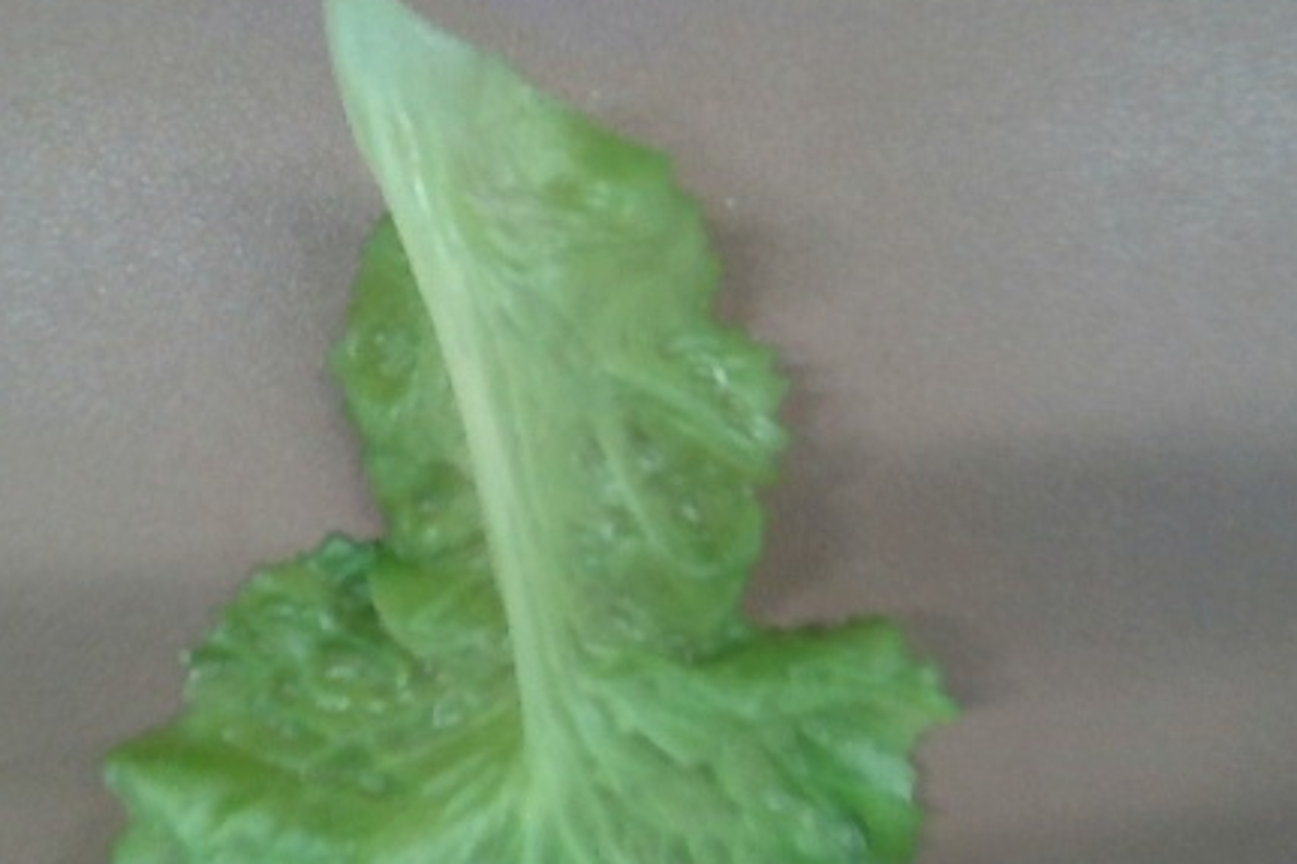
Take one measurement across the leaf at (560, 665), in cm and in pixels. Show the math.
True size ≈ 9.7 cm
Edge pixels: (253, 577), (915, 767)
Apparent size = √((915 − 253)² + (767 − 577)²) = 689 px
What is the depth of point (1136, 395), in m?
0.159
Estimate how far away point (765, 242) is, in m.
0.158
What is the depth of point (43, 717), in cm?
17.2
